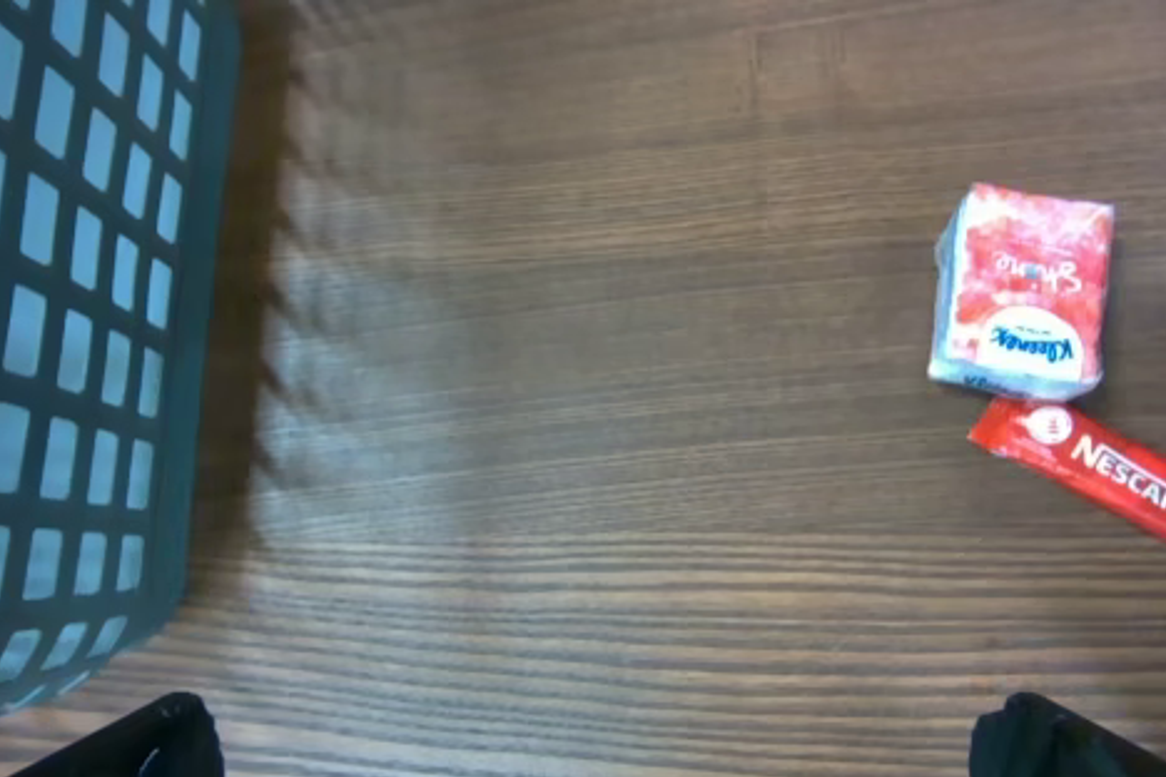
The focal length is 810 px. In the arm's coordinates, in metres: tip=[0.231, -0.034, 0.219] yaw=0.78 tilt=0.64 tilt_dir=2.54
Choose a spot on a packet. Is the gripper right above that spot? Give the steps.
Packet: pixel (1025, 245)
Going straight down, the gripper lands at: (689, 634)
Gap right in the picture ≈ 0.127 m
Gap up in the picture ≈ 0.146 m
Picture right, in the arm's axes = (cos(yaw), sin(yaw)) = (cos(0.78), sin(0.78)) = (0.711, 0.703)
Picture up, in the arm's axes = (-sin(yaw), cos(yaw)) = (-0.703, 0.711)
Move = gap right × picture right + gap up × picture up = 0.127 × (0.711, 0.703) + 0.146 × (-0.703, 0.711) = (-0.012, 0.193) m
Target = tip + move = (0.231, -0.034) + (-0.012, 0.193) = (0.219, 0.159) m
Distance to move = √((-0.012)² + 0.193²) = 0.193 m
Lined up (within 0.02 m)? 0.193 ≥ 0.02, so no
